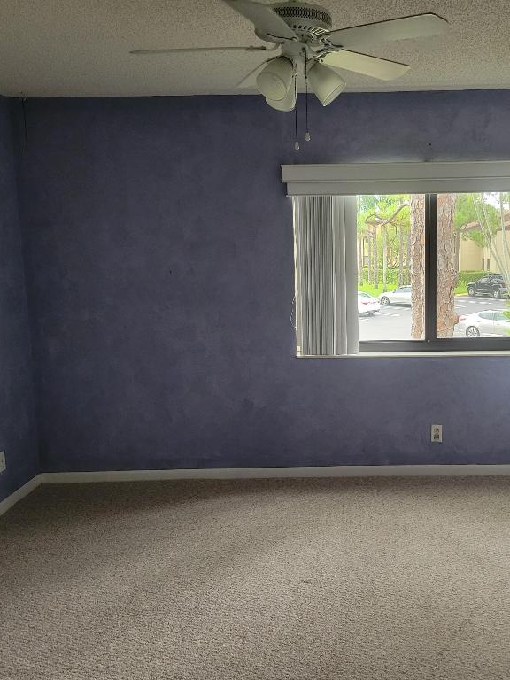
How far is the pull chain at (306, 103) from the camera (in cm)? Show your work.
Opposite edges: (307, 54), (307, 141)
True size ~ 28.9 cm
Apparent size = 141 - 54 = 87 px
Focal length ~ 680 px
Distance from the camera = focal length * true size / apparent size = 680 * 28.9 / 87 = 225.9 cm
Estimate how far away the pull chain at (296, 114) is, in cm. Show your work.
Opposite edges: (296, 75), (295, 150)
True size ~ 25.1 cm
Apparent size = sqrt((296 - 295)**2 + (150 - 75)**2) = 75 px
Distance from the camera = focal length * true size / apparent size = 680 * 25.1 / 75 = 227.6 cm
